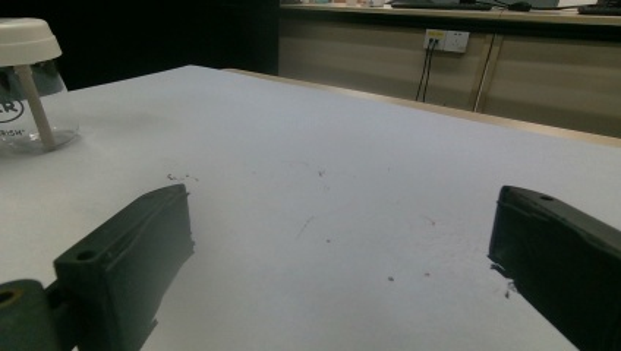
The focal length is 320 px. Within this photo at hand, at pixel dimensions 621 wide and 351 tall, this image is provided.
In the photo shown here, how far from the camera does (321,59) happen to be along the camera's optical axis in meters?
1.604

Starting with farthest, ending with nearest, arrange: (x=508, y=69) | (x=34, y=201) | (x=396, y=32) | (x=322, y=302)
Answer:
(x=396, y=32) → (x=508, y=69) → (x=34, y=201) → (x=322, y=302)

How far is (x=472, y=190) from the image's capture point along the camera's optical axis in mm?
258

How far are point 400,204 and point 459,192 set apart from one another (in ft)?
0.178

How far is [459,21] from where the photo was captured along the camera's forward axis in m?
1.262

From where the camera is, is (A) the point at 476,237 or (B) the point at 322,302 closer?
(B) the point at 322,302

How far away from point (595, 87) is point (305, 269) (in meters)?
1.476

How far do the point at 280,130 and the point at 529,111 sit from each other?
1334 millimetres

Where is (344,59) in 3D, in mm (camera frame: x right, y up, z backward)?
(170, 565, -1550)

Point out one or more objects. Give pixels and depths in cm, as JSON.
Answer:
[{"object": "jar", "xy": [28, 81], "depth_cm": 28.3}]

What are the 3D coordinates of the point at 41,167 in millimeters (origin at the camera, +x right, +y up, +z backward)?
(-247, 7, -291)

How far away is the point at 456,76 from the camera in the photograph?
136.9 cm

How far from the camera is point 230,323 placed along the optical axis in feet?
0.512

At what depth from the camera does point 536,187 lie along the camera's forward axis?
0.263 meters

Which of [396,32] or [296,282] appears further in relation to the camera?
[396,32]

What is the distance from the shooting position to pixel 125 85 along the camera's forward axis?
0.528 metres

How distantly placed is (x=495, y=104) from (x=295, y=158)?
1.347m

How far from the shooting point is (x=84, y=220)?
0.742ft
